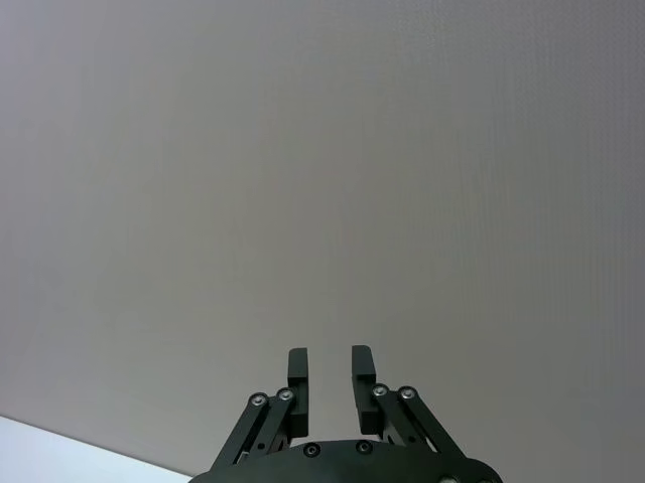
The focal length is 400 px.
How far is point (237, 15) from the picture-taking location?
0.796 feet

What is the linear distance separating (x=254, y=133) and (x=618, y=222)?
209 millimetres

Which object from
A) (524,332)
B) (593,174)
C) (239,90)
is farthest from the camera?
(239,90)

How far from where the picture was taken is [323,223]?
25.9 cm

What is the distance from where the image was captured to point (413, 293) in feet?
0.799

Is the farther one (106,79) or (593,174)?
(106,79)

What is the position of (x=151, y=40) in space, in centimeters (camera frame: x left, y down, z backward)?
(11.8, -14.1, -27.5)

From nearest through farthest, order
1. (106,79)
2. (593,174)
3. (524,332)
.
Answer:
(593,174) → (524,332) → (106,79)

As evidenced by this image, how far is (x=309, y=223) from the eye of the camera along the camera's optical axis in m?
0.263

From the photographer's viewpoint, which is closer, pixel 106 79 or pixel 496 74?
pixel 496 74

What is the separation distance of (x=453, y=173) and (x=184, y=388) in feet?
1.024

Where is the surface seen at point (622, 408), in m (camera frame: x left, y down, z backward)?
(-0.159, 0.088, -0.207)

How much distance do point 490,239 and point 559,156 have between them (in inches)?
2.07

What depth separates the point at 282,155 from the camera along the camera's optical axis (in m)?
0.258

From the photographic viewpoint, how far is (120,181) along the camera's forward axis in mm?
331

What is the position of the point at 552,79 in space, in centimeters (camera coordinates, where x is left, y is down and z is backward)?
(-10.8, -7.5, -18.2)

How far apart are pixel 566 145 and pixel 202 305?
278 mm

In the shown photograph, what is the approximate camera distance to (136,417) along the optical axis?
0.426 m

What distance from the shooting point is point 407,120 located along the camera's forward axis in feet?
0.711

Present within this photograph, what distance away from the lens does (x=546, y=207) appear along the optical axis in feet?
0.649

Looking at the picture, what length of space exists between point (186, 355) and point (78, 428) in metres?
0.260

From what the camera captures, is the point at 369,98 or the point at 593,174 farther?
the point at 369,98

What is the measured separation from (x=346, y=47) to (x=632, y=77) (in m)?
0.136
